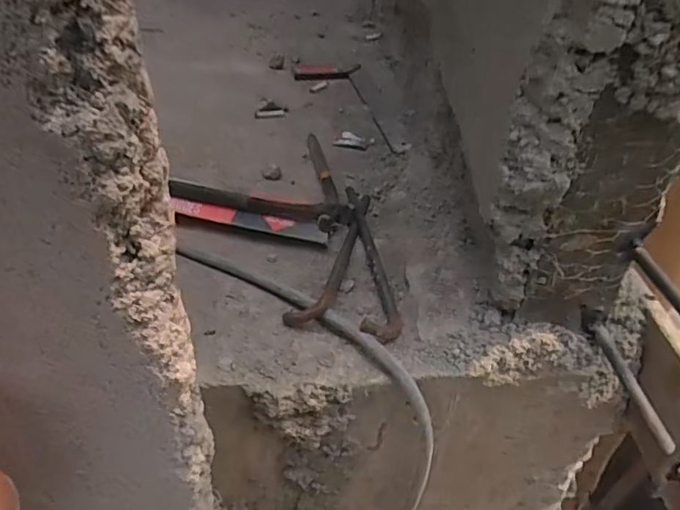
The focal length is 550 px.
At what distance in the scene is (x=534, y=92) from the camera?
0.34 metres

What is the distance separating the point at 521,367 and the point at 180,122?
54.0cm

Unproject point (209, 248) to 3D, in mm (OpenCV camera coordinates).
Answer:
(-129, -6, 549)

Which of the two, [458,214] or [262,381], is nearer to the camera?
[262,381]

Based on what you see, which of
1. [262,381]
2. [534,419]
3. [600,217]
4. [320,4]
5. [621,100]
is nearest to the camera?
[621,100]

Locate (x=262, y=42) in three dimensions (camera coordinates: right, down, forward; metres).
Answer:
(-0.145, -0.395, 1.031)

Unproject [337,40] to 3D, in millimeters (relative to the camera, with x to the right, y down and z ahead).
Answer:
(-4, -412, 1063)

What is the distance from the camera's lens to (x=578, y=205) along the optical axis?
0.38 m

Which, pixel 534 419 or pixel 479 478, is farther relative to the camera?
pixel 479 478

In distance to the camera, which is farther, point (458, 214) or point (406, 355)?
point (458, 214)

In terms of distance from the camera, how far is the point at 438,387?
45.0 centimetres

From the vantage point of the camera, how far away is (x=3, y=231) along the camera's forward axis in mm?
193

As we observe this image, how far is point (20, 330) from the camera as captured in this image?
22.1 centimetres

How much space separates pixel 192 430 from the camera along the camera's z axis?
10.86 inches

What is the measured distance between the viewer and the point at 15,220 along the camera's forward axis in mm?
189

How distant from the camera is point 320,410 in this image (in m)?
0.45

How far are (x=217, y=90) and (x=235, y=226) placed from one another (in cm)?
34.5

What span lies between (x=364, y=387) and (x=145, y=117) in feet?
1.02

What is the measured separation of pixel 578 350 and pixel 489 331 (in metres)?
0.07

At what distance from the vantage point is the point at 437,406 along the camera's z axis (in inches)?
18.30

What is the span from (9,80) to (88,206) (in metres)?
0.04

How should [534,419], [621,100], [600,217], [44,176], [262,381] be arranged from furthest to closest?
1. [534,419]
2. [262,381]
3. [600,217]
4. [621,100]
5. [44,176]

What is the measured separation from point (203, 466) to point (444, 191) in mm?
376
